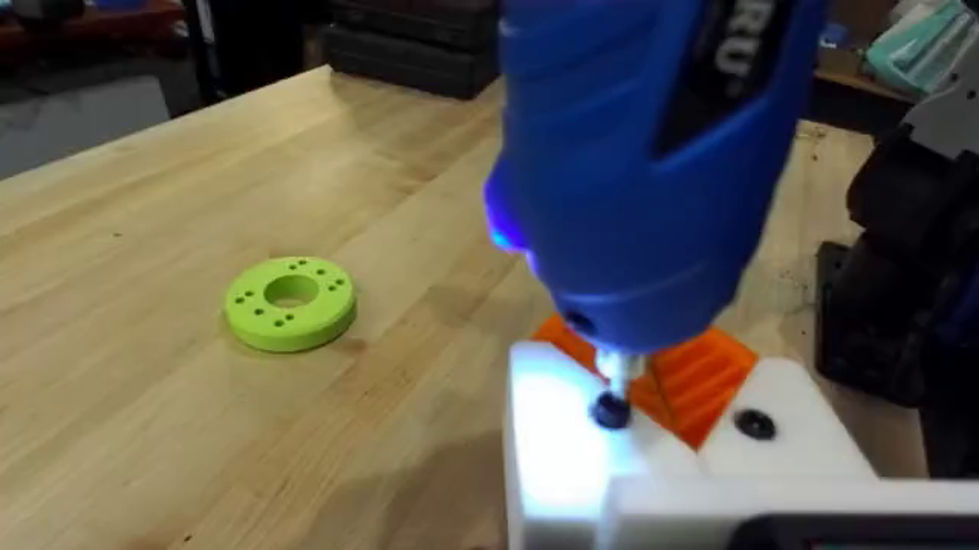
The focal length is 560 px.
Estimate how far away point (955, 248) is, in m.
0.37
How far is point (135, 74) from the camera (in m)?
1.40
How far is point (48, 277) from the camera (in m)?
0.42
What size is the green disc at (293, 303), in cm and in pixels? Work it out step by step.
Physical span ≈ 8.6 cm
Edges: (225, 311), (354, 297)
Span in pixels = √((354 - 225)² + (311 - 297)²) = 130 px
